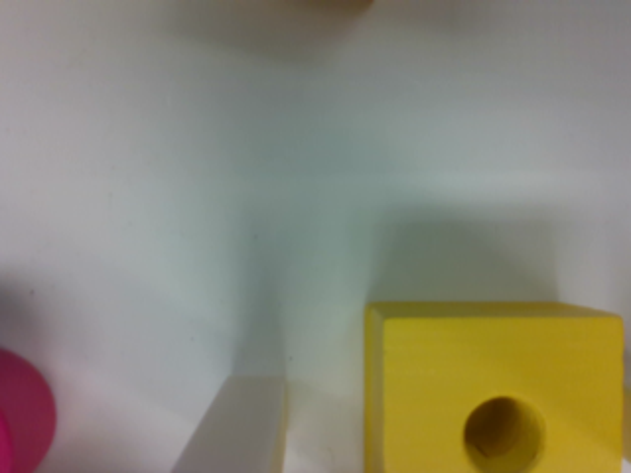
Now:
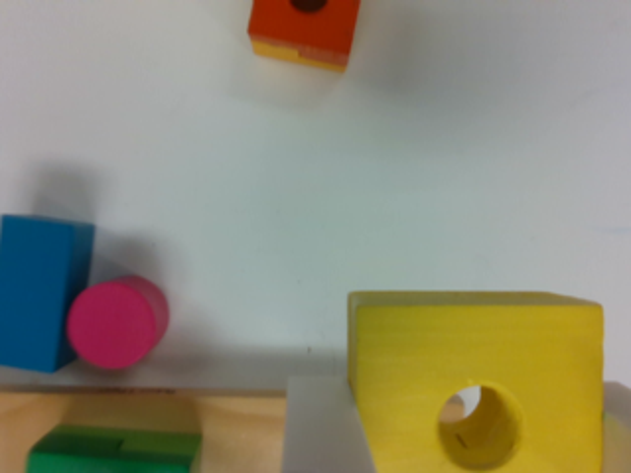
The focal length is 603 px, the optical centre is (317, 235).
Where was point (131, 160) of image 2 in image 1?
out of view
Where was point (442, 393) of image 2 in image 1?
moved
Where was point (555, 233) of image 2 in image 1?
out of view
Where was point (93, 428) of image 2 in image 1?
out of view
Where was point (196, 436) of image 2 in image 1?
out of view
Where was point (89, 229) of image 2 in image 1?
out of view
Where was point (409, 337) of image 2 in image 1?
moved
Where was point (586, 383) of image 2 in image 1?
moved
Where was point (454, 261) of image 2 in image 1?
hidden
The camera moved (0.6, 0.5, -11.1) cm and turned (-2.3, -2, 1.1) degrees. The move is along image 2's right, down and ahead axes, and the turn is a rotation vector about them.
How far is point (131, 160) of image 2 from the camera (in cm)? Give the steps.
In image 1: out of view, so can't triangulate
Depth by eye ≈ 26.5 cm
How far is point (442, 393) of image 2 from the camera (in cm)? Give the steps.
In image 1: it moved, so can't triangulate
Depth by eye ≈ 11.5 cm
